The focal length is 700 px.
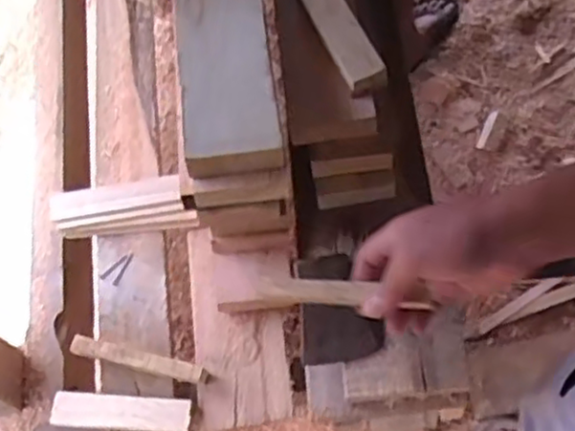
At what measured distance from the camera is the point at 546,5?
165.8 cm

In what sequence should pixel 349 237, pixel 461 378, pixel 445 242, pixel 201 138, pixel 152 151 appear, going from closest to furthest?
pixel 445 242
pixel 201 138
pixel 461 378
pixel 349 237
pixel 152 151

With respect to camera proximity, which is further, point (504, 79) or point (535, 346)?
point (504, 79)

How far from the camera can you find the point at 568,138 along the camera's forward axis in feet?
5.047

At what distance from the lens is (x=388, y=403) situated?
66.9 cm

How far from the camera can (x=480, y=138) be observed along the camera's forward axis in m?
1.561

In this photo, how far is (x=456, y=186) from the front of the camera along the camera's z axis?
151.3 cm

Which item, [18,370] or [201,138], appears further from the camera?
[18,370]

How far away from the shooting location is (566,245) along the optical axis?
47.2 centimetres

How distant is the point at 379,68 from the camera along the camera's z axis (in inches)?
23.26

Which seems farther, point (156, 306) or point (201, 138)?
point (156, 306)

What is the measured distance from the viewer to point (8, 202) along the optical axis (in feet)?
6.887

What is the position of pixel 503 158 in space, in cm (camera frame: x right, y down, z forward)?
(48.1, -12.8, 154.0)

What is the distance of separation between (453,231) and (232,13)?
0.295 meters

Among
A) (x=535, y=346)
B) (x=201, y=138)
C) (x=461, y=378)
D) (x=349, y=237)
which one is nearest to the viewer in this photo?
(x=201, y=138)

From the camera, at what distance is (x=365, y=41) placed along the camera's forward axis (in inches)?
23.88

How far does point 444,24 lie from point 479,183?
0.409 meters

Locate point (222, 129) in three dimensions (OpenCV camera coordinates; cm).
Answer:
(-5.2, -6.9, 55.9)

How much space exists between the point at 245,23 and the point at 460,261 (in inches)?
11.56

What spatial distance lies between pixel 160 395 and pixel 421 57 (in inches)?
45.73

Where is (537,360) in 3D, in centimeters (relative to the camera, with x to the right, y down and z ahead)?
(45.8, 26.6, 127.9)

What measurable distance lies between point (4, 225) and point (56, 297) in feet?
4.628

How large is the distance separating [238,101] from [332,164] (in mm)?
142
